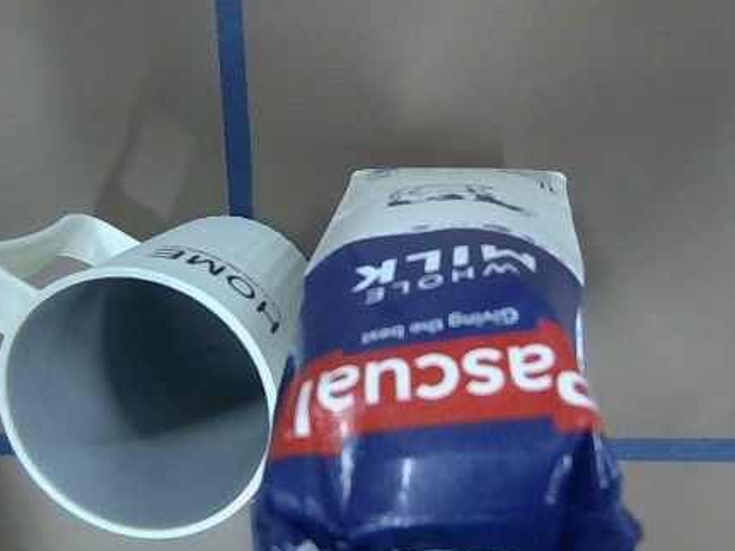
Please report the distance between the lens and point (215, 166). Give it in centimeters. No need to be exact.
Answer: Approximately 31 centimeters.
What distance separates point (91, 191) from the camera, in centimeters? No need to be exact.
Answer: Approximately 31 centimeters.
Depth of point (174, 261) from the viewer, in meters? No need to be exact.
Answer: Approximately 0.23 meters.
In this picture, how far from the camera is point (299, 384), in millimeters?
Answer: Approximately 154 millimeters.
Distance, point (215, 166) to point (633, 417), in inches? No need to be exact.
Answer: Approximately 8 inches.
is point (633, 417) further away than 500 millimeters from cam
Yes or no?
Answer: No.
